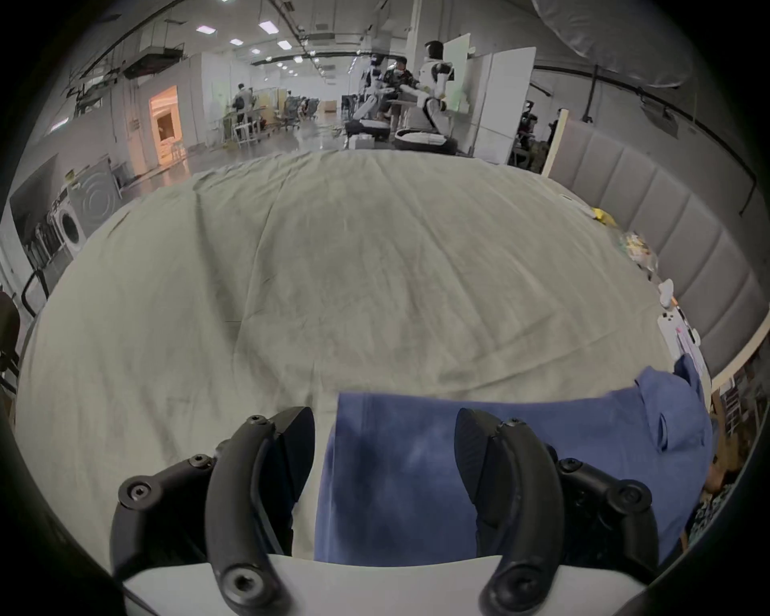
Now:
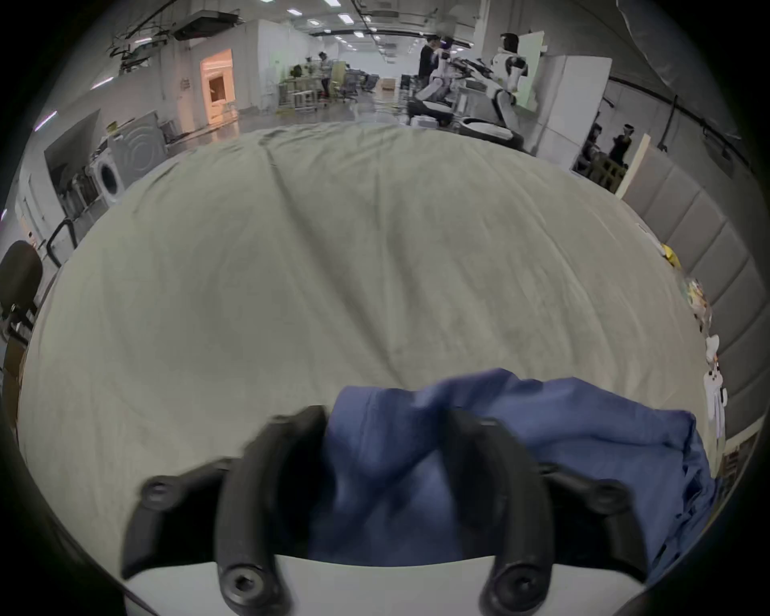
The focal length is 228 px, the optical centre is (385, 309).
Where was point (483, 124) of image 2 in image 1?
[415, 133]
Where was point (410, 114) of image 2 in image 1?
[349, 135]
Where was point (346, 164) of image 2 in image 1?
[253, 198]
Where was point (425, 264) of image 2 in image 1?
[283, 264]
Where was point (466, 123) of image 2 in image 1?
[400, 135]
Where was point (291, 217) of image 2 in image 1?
[204, 248]
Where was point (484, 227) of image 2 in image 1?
[347, 227]
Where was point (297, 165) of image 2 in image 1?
[217, 205]
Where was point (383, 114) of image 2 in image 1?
[325, 138]
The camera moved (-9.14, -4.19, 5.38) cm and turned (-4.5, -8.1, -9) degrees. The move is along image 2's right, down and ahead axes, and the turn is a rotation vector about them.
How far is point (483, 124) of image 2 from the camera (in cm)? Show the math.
Same point in image 1: (415, 133)
Lens distortion: too large to triangulate
Estimated depth ~ 176.5 cm
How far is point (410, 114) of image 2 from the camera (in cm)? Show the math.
Same point in image 1: (349, 135)
Lens distortion: too large to triangulate
Estimated depth ~ 251.1 cm
